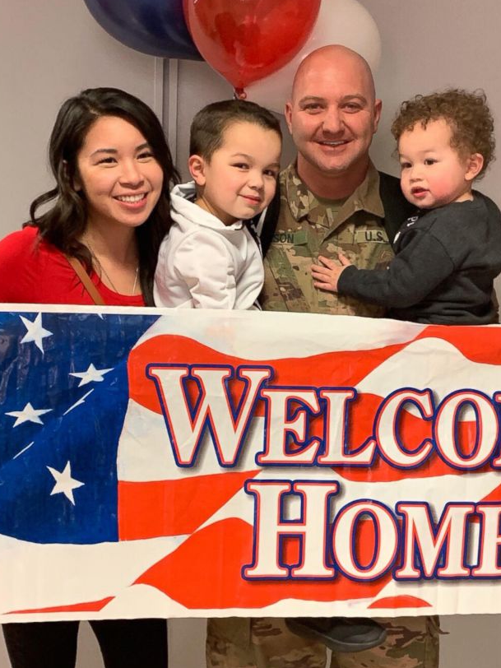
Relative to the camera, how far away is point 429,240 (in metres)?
1.34

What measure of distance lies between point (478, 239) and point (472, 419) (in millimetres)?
343

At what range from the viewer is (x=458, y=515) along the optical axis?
129cm

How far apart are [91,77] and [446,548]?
1394 millimetres

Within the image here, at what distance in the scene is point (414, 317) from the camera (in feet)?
4.63

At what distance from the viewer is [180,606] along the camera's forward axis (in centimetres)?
126

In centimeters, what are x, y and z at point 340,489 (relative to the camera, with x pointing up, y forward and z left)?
(-28, 127, -16)

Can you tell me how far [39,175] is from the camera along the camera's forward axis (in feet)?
6.04

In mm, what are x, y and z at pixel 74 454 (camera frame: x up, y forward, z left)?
(-206, 1210, 300)

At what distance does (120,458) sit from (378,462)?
46cm

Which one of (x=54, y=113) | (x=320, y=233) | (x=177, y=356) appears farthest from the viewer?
(x=54, y=113)

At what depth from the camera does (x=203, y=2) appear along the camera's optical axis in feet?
4.74

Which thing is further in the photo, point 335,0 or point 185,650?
point 185,650

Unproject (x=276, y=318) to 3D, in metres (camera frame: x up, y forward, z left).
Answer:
(0.03, 1.22, -0.04)

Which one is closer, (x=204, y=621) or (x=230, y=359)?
(x=230, y=359)

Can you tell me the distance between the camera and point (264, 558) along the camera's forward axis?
1.27m

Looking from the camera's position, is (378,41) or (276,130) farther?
(378,41)

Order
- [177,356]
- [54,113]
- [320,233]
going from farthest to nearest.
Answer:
[54,113] > [320,233] > [177,356]

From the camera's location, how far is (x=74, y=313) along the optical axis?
3.92 feet

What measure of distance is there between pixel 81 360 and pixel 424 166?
74 cm

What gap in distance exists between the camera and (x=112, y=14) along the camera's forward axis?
155cm

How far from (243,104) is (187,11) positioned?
27cm

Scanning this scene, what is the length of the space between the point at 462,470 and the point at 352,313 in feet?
1.28
